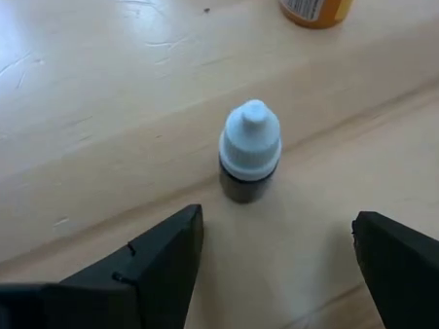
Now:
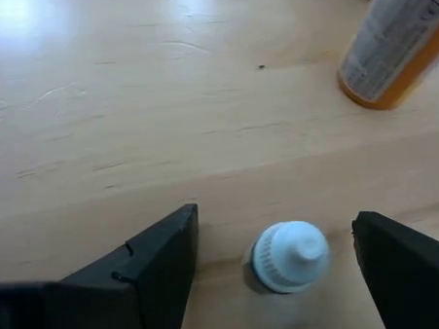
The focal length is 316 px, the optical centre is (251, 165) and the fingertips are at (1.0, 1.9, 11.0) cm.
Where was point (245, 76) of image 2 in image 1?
[192, 21]
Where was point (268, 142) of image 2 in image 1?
[223, 75]
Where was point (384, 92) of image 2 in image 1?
[322, 7]
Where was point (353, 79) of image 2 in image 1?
[293, 1]
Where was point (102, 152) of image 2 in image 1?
[70, 110]
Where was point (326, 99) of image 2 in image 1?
[271, 28]
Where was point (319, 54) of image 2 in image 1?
out of view
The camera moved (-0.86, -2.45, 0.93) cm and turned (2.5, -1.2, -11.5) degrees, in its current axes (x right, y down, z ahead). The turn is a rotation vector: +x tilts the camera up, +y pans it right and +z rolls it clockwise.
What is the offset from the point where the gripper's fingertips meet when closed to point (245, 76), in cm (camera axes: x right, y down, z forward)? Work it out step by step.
In image 1: (192, 21)
Lens distortion: small
Without the rotation = (192, 21) rotated by (-2.5, 1.2, 11.5) degrees = (228, 30)
Disparity in y = 30 - 76 = -46 px
Pixels from centre = 30 - 165 = -135 px
Depth = (focal length · move down - pixels from centre · move ahead) / disparity = (316 · (-2.45) - (-135) · 0.93) / (-46) = (-774.2 - (-125.55)) / (-46) = -648.65 / (-46) = 14.1 cm
Right of the camera = (x - centre x) · depth / focal length = (245 - 251) · 14.1 / 316 = -0.3 cm
Down from the camera = (y - centre y) · depth / focal length = (76 - 165) · 14.1 / 316 = -4.0 cm
Offset = (right, down, depth) - fingertips = (-0.3, -4.0, 14.1) - (1.0, 1.9, 11.0) = (-1.3, -5.9, 3.1) cm
If I closed now, would that point be between the fingertips? no
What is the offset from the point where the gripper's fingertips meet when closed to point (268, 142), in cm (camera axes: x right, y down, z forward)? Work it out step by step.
In image 1: (223, 75)
Lens distortion: small
Without the rotation = (223, 75) rotated by (-2.5, 1.2, 11.5) degrees = (247, 87)
Disparity in y = 87 - 142 = -55 px
Pixels from centre = 87 - 165 = -78 px
Depth = (focal length · move down - pixels from centre · move ahead) / disparity = (316 · (-2.45) - (-78) · 0.93) / (-55) = (-774.2 - (-72.54)) / (-55) = -701.66 / (-55) = 12.8 cm
Right of the camera = (x - centre x) · depth / focal length = (268 - 251) · 12.8 / 316 = 0.7 cm
Down from the camera = (y - centre y) · depth / focal length = (142 - 165) · 12.8 / 316 = -0.9 cm
Offset = (right, down, depth) - fingertips = (0.7, -0.9, 12.8) - (1.0, 1.9, 11.0) = (-0.3, -2.8, 1.8) cm
If I closed now, would that point be between the fingertips? no
